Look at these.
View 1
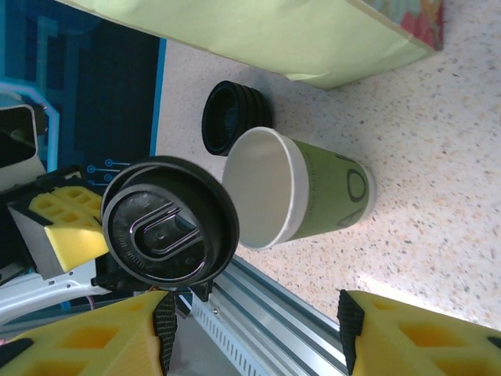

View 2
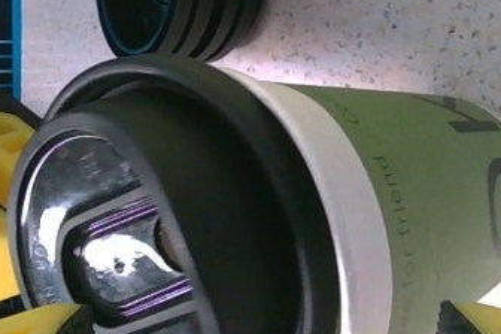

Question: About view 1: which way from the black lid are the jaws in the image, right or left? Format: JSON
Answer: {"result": "right"}

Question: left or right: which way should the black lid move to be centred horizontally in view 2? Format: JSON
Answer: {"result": "right"}

